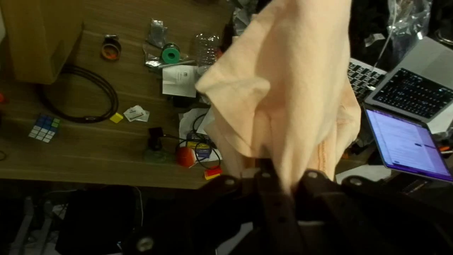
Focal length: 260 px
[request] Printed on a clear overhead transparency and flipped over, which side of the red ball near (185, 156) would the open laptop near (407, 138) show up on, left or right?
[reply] left
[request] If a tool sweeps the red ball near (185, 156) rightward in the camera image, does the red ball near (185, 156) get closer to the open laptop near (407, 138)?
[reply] yes
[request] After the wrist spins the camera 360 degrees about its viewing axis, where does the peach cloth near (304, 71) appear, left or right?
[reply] right
